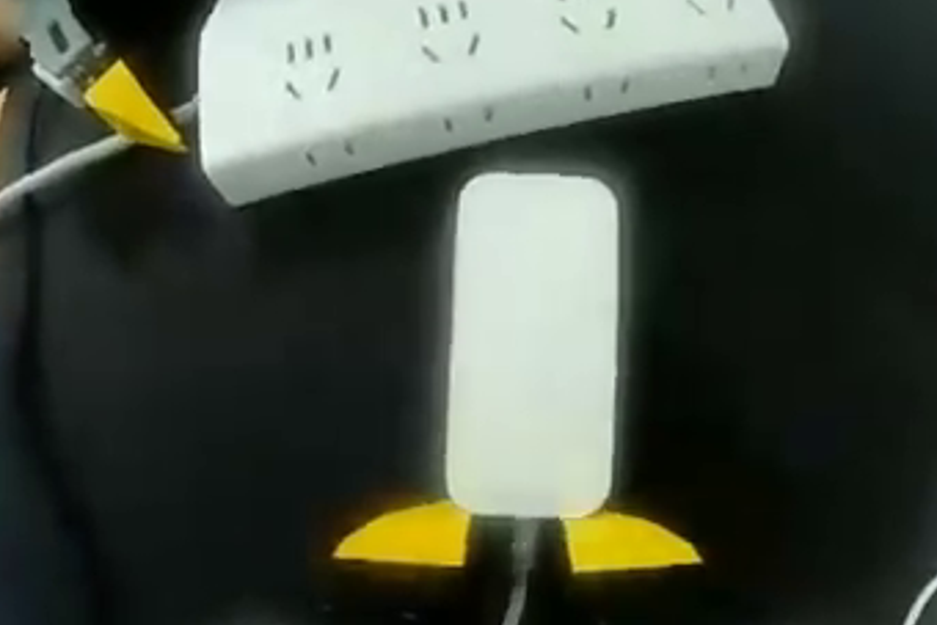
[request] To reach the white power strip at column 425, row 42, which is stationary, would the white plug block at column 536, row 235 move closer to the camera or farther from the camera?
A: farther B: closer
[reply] A
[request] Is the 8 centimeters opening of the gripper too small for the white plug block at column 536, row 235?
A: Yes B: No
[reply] B
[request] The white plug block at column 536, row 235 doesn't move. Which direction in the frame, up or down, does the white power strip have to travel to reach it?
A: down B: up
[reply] A
